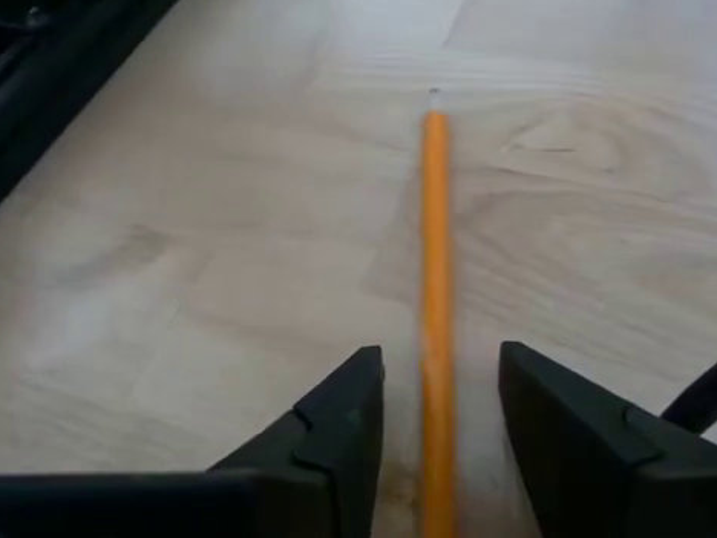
Along the camera's viewing axis, the orange pencil at column 432, row 284 is 118 mm out.
Pixel column 641, row 422 is at a depth of 65 mm.
The table at column 173, row 299 sits 133 mm from the camera.
By my estimate, pixel column 31, row 380 is 129 mm from the camera.
The 3D distance between the table at column 173, row 299 and the orange pencil at column 432, row 284 comes to 68 mm.
From the lens, pixel column 674, row 167 is about 122 mm away.
Measured from the camera, pixel column 135, row 351 is 127 mm away.
